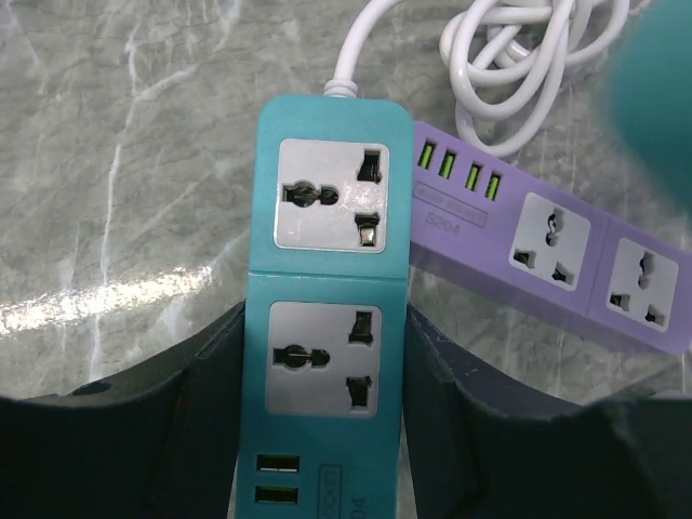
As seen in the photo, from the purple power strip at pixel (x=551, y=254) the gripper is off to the left.
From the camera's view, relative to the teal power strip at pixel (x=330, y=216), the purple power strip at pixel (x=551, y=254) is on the right.
